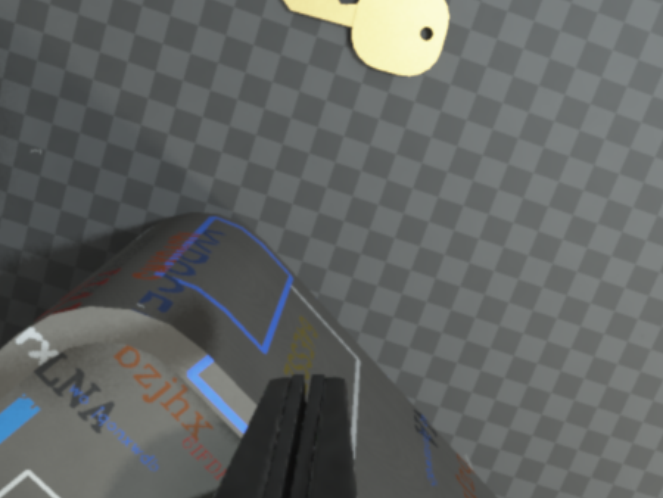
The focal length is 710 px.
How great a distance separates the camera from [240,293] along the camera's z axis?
0.178 metres

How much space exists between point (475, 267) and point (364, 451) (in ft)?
0.233

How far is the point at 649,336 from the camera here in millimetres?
222

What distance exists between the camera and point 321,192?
21.5 cm

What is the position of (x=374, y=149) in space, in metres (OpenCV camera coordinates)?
(0.013, -0.030, 0.211)

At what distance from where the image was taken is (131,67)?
8.21 inches

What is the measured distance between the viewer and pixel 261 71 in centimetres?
20.6

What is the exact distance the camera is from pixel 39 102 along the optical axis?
21.3 cm

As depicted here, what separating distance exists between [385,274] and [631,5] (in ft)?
0.350

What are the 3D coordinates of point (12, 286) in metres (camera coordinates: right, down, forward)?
(-0.098, 0.011, 0.230)

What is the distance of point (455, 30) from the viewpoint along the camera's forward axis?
0.199 metres

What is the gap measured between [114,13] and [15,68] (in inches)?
1.31

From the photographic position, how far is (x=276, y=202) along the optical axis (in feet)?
0.712

